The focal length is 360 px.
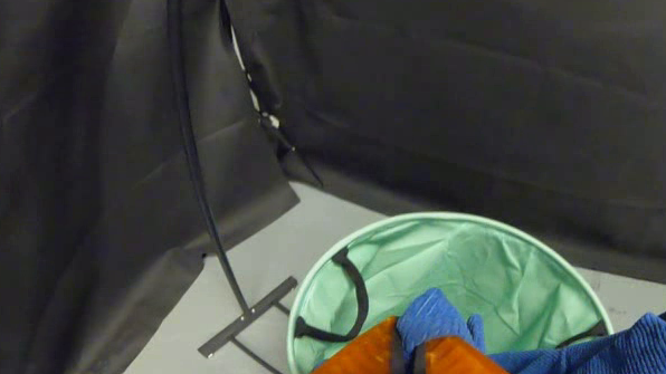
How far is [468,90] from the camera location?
2.451 feet

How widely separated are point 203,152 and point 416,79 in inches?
22.42

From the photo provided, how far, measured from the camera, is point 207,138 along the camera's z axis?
881 mm

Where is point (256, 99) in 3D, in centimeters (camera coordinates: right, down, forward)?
(-22.9, -27.8, 99.2)

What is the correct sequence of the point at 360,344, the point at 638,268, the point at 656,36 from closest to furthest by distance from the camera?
the point at 360,344, the point at 656,36, the point at 638,268

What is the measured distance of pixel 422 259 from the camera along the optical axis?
0.52m

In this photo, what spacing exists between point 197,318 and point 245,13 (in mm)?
887

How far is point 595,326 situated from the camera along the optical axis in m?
0.35

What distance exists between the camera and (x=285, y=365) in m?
0.75

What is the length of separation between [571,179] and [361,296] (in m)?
0.71

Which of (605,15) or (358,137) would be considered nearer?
(605,15)

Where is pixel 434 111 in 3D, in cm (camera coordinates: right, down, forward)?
(24.2, -21.0, 82.2)

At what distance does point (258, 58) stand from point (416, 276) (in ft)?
2.33

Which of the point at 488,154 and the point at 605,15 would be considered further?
the point at 488,154

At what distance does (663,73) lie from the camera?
49.2cm

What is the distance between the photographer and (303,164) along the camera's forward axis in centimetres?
106.6

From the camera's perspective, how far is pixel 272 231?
0.99 meters

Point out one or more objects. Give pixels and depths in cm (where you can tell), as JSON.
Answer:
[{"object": "blue ribbed garment", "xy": [625, 372]}, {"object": "mint-green laundry hamper", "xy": [479, 271], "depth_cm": 52.2}, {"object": "black handle strap", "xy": [362, 306], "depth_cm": 46.2}]
